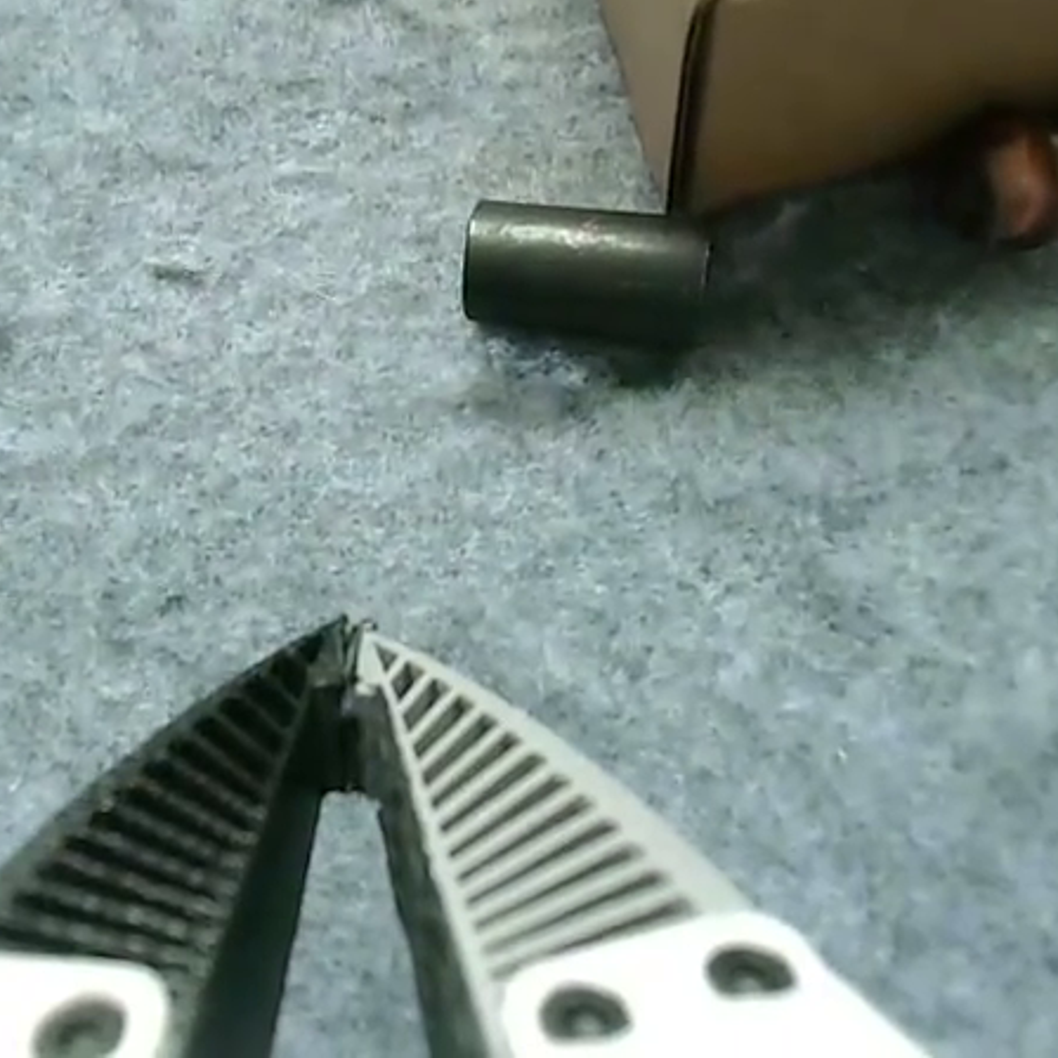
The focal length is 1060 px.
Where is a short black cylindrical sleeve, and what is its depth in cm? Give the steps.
Location: (584, 272)
Edge pixels: (463, 264), (705, 283)
Span in the image = √((705 - 463)² + (283 - 264)²) = 243 px
Physical span ≈ 3.4 cm
Depth = focal length × physical span / span in the image = 1060 × 3.4 / 243 = 14.8 cm
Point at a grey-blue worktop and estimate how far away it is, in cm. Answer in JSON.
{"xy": [15, 353], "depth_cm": 18.0}
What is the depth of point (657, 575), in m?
0.15
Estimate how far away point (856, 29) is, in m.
0.13
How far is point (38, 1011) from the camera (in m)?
0.07
